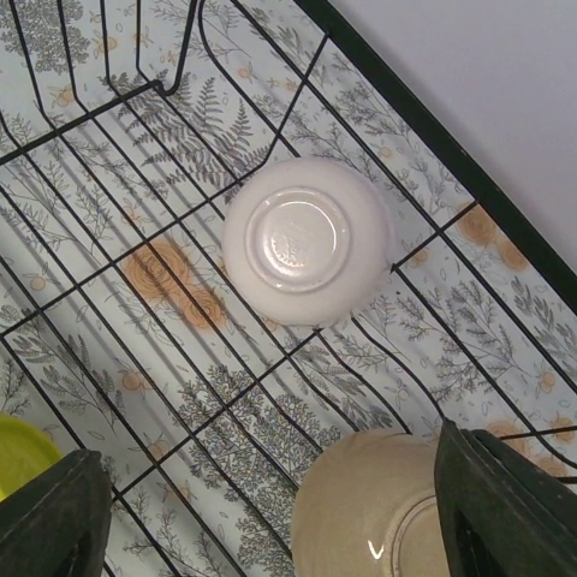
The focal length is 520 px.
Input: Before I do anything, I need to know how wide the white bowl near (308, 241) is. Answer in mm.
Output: 99 millimeters.
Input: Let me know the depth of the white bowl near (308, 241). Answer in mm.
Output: 291 millimeters.
